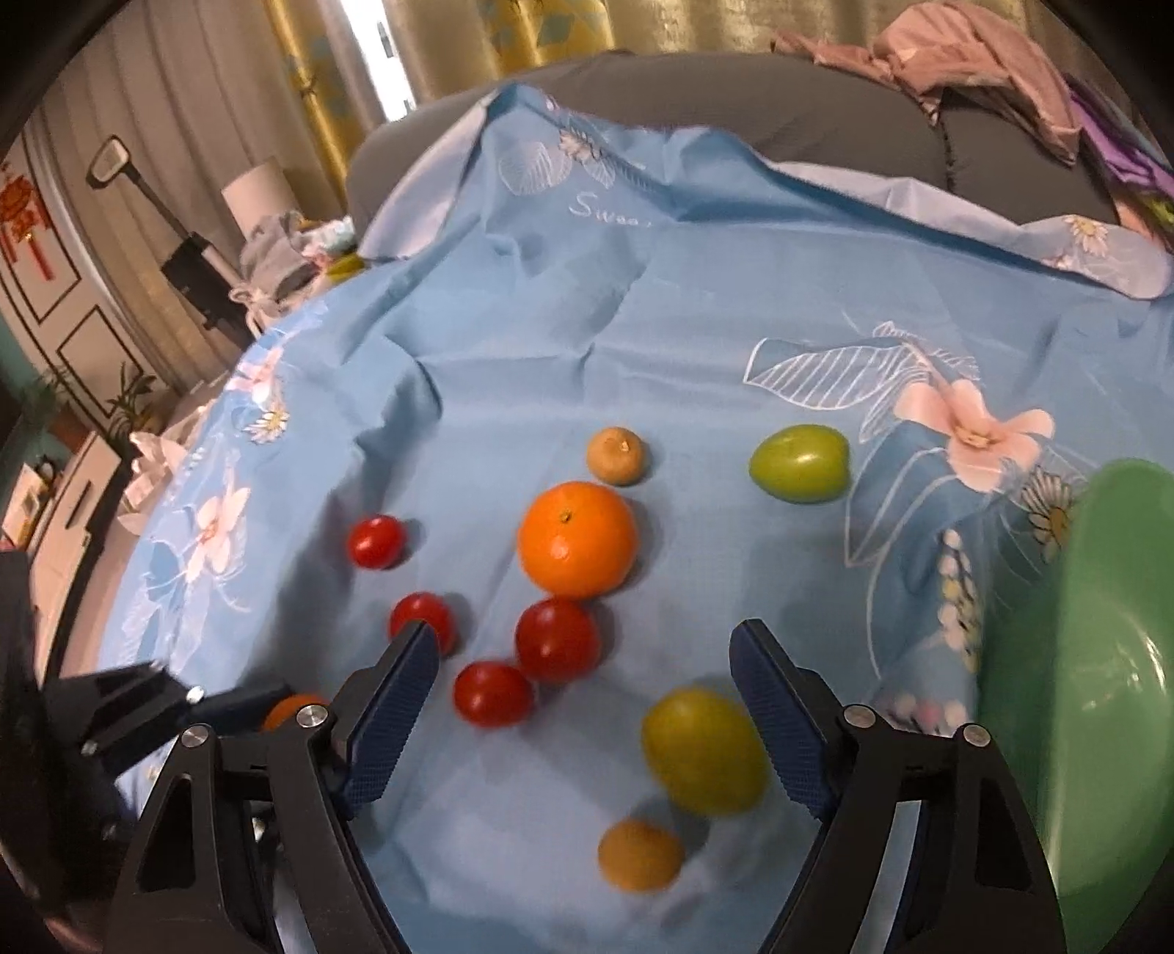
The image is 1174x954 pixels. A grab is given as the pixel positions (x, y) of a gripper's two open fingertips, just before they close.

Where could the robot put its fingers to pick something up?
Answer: [[508, 605], [635, 644]]

